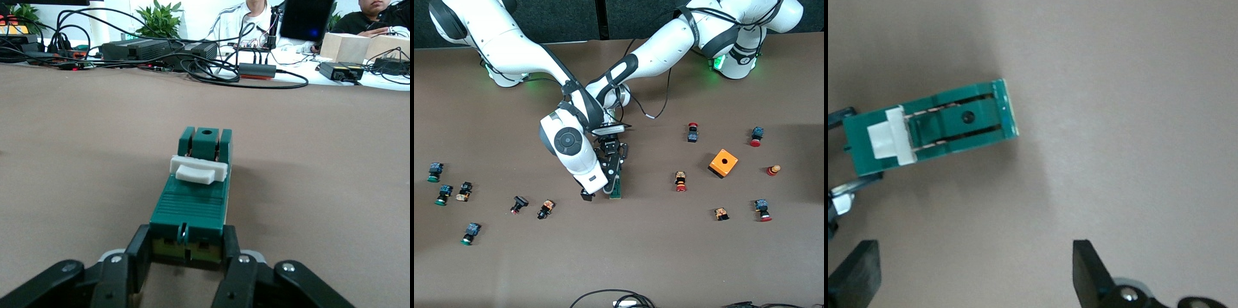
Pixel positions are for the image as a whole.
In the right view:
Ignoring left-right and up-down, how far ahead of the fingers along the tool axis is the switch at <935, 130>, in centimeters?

Estimated 7.6 cm.

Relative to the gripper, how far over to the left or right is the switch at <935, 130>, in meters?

Close to 0.032 m to the left.

